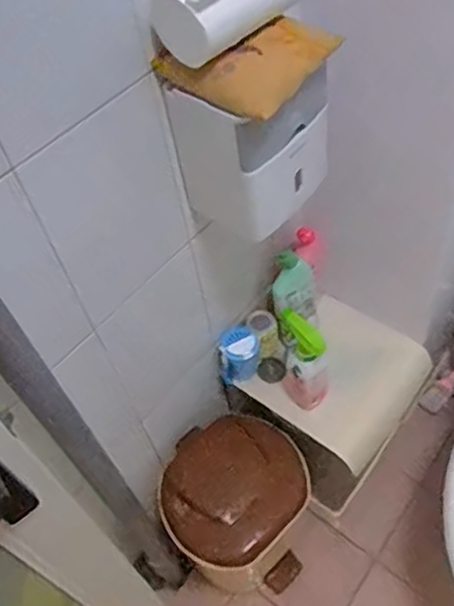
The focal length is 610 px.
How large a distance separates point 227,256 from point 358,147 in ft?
1.058

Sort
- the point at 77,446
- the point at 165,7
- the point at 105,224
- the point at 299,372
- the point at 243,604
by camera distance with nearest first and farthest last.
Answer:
the point at 165,7
the point at 105,224
the point at 77,446
the point at 299,372
the point at 243,604

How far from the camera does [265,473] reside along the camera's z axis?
45.06 inches

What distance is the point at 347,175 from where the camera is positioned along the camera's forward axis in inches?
44.36

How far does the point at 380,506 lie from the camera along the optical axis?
1.388 m

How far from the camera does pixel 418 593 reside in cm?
128.7

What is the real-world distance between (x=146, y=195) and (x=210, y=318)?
0.437 meters

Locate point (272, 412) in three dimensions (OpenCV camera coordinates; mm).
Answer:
(89, 209, 1186)

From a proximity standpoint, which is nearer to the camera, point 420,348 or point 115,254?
point 115,254

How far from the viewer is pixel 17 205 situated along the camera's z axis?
68.7 centimetres

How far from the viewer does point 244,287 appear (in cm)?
120.5

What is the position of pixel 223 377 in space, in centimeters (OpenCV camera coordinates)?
(-0.6, 14.2, 117.9)

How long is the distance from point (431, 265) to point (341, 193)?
0.722ft

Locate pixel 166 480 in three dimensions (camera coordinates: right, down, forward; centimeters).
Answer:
(-11.3, 33.0, 117.5)

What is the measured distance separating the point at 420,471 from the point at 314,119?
3.156 feet

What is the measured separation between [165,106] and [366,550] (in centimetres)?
103.8

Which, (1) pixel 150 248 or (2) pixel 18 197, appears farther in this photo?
(1) pixel 150 248

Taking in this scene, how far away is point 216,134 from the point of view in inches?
33.00

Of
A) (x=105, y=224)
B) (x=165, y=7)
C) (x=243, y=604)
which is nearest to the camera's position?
(x=165, y=7)

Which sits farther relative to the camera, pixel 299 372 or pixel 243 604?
pixel 243 604

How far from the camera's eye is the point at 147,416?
43.05 inches

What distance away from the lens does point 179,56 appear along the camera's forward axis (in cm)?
65.7

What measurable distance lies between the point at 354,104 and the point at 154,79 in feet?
1.509
